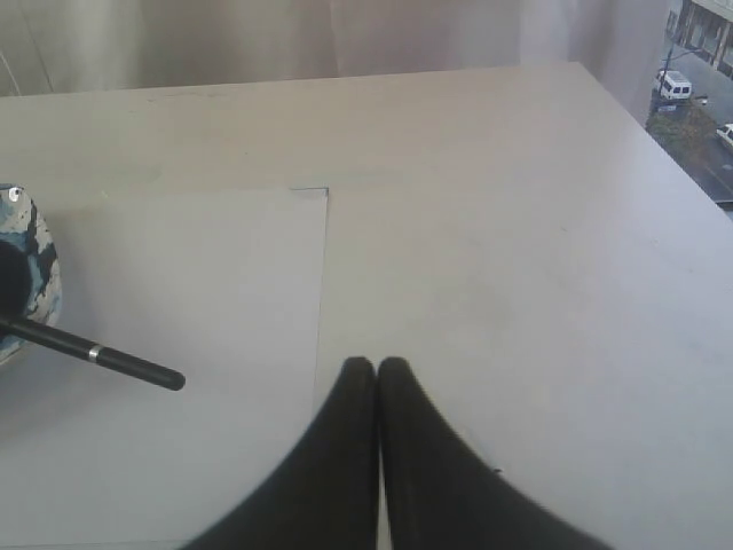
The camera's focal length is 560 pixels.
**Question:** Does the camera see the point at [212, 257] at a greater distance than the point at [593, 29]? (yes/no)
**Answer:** No.

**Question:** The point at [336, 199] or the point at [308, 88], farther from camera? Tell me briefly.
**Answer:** My answer is the point at [308, 88].

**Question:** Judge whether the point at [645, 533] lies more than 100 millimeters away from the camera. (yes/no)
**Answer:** Yes.

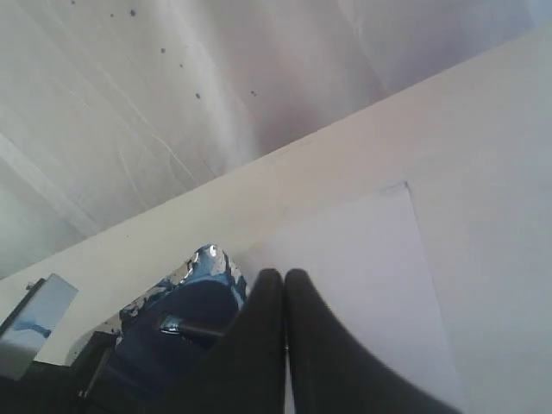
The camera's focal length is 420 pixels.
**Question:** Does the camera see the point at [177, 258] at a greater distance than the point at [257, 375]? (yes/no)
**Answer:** Yes.

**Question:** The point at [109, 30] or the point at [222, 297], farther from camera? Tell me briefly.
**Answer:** My answer is the point at [109, 30].

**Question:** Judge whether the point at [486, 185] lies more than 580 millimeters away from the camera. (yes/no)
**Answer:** No.

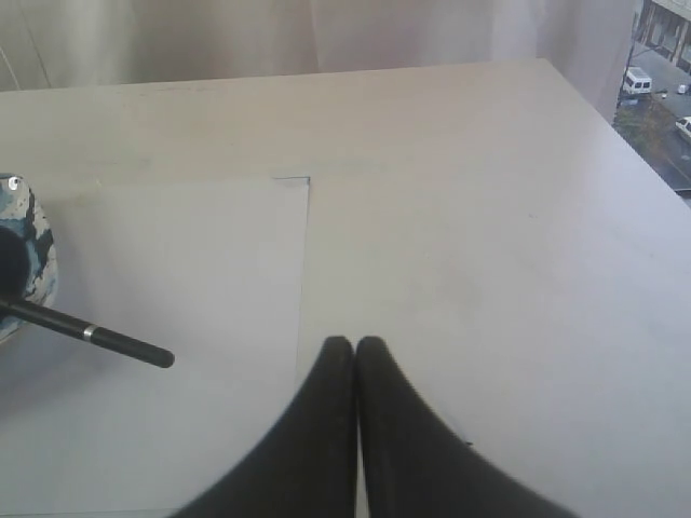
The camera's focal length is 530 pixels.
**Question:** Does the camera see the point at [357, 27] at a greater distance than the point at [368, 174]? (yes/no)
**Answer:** Yes.

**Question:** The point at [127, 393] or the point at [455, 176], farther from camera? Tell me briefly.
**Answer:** My answer is the point at [455, 176].

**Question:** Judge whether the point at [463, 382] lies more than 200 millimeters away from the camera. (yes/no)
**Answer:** Yes.

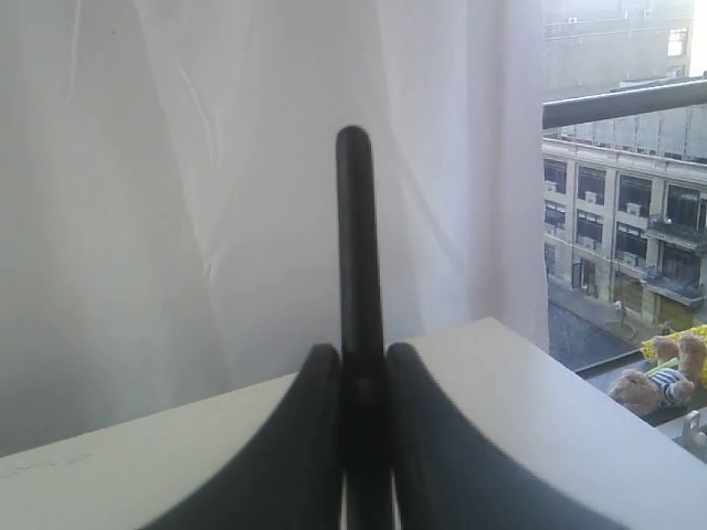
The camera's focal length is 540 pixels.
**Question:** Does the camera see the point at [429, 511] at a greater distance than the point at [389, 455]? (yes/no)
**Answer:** No.

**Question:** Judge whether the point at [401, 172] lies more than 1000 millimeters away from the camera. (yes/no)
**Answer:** No.

